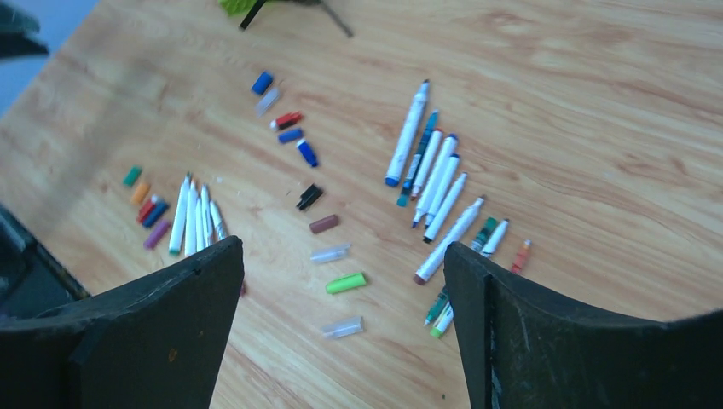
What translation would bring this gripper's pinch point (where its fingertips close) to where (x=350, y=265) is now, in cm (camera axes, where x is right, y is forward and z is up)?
(-0.1, 23.7, -4.8)

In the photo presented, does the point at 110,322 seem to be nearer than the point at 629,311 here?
Yes

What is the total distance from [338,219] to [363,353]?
0.141m

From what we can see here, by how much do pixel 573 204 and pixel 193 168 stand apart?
0.456 meters

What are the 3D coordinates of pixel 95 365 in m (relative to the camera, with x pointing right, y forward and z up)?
(-0.047, 0.065, -0.029)

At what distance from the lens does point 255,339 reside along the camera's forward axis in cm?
38.7

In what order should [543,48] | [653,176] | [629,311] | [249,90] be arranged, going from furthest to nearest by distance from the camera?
[249,90], [543,48], [653,176], [629,311]

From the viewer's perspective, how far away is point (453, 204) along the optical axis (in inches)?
14.87

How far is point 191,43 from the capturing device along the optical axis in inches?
23.14

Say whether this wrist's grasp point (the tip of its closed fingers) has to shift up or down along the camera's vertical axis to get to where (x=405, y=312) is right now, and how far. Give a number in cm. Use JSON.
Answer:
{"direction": "down", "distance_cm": 8.9}

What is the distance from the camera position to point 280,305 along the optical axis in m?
0.392

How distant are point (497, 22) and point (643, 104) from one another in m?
0.185

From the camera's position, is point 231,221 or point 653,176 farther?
point 231,221

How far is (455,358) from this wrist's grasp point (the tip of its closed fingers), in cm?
23.7

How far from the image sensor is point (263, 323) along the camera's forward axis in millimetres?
390

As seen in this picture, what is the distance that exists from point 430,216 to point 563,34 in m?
0.262

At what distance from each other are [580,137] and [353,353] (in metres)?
0.312

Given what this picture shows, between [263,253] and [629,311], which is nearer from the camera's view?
[629,311]

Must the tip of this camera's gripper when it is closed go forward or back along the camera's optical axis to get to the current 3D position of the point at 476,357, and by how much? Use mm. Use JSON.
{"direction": "back", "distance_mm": 40}

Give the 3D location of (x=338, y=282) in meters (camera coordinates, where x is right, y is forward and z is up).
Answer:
(-0.020, 0.376, -0.082)

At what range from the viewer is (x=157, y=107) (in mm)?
557

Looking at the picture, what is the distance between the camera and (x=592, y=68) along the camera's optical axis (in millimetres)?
388

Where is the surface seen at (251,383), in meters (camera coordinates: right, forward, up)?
(-0.108, 0.372, -0.185)

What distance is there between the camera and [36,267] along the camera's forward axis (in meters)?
0.511

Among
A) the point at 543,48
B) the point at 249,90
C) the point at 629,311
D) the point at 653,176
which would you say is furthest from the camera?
the point at 249,90

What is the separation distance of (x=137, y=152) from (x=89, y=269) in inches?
6.84

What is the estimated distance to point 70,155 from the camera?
576mm
